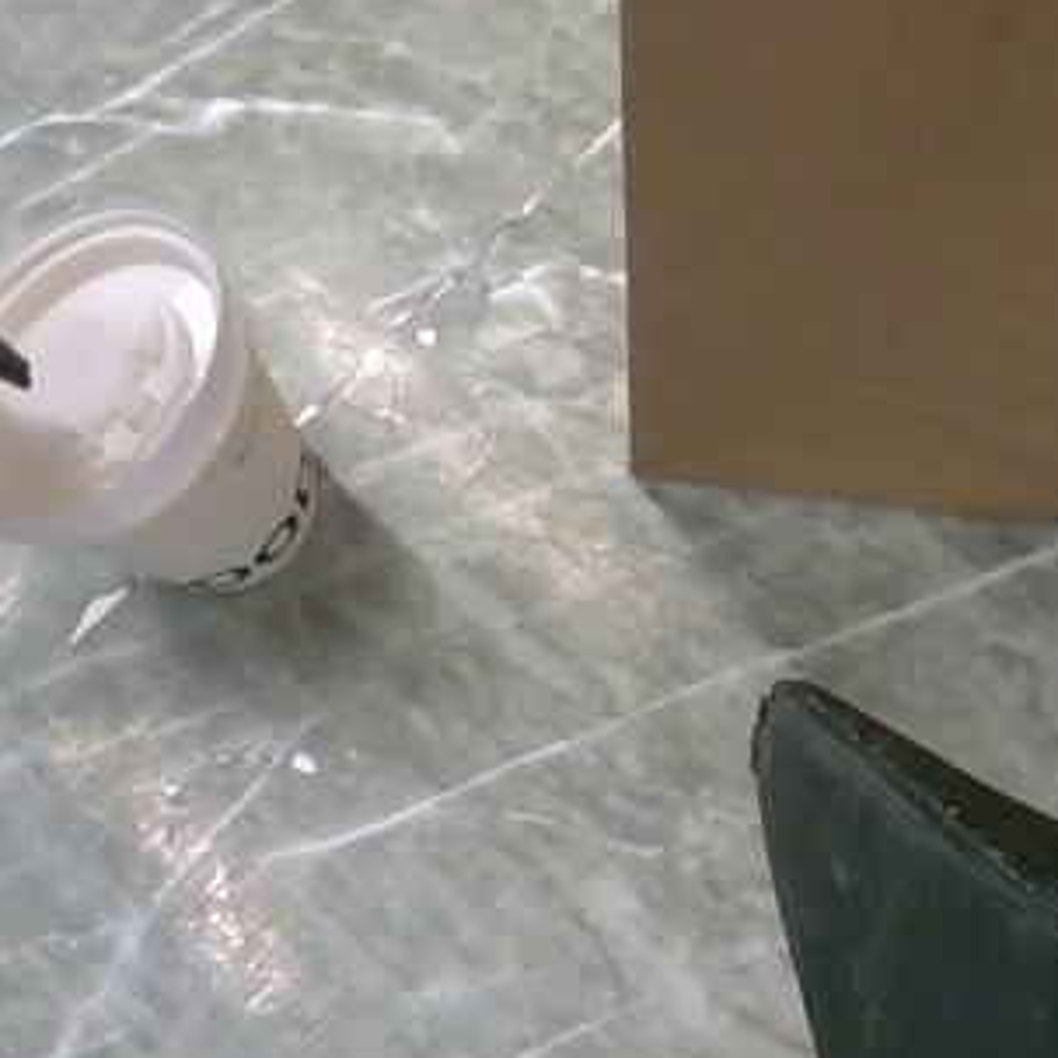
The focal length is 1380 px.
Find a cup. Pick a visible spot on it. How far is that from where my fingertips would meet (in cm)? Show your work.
Where the fingertips would meet: at (360, 708), depth: about 14.9 cm
Cup: at (155, 455), depth: about 32.6 cm
Forward = object depth - fingertip depth = 32.6 - 14.9 = 17.7 cm
Right of the fingertips: about -5.5 cm
Down from the fingertips: about -3.8 cm
Total distance = sqrt(forward^2 + right^2 + down^2) = sqrt(17.7^2 + (-5.5)^2 + (-3.8)^2) = 18.9 cm
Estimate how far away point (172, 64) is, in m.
0.501
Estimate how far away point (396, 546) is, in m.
0.433
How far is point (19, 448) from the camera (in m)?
0.340
